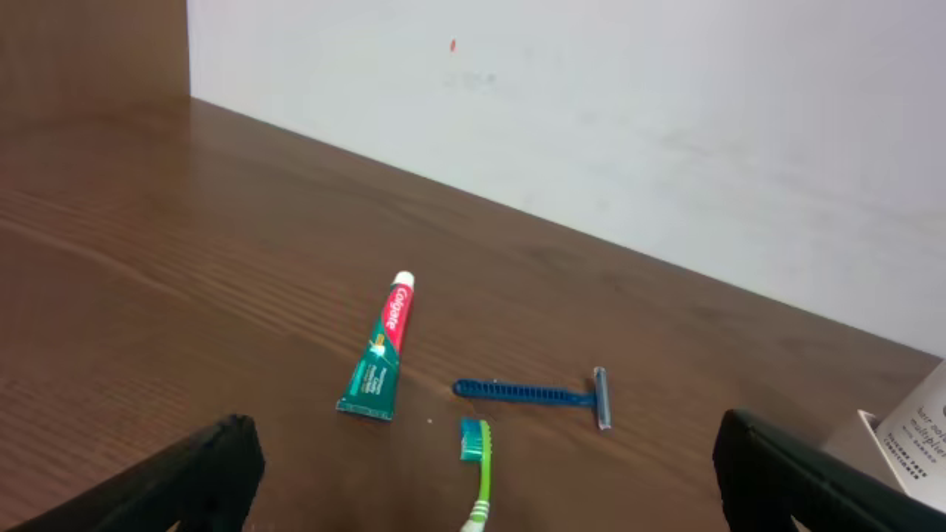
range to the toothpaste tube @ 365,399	0.296 m
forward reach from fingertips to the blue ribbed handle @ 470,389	0.190 m
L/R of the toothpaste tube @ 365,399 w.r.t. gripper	left
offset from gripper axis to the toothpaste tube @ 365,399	left: 0.068 m; down: 0.131 m
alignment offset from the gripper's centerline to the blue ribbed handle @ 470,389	left: 0.004 m; down: 0.149 m
